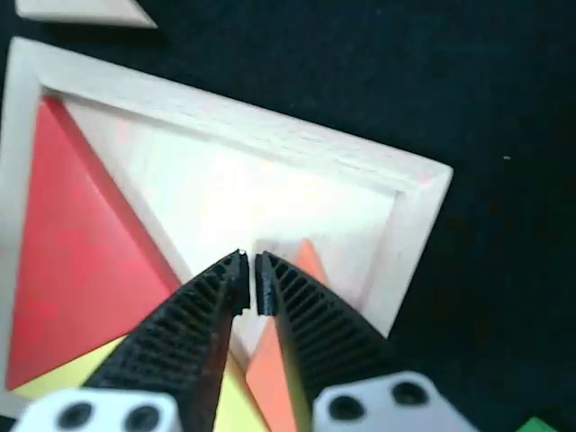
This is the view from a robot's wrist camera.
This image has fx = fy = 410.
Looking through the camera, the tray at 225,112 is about 11.2 centimeters away.
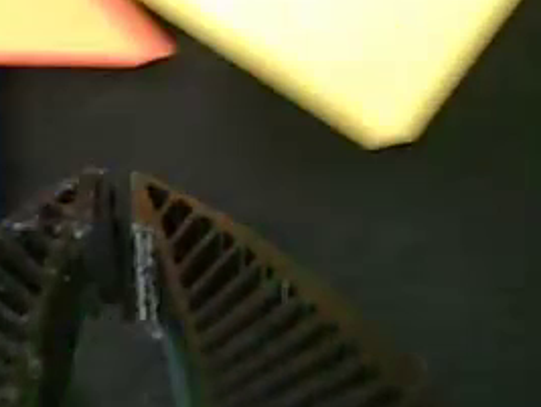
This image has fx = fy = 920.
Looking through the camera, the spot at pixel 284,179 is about 16.9 centimeters away.
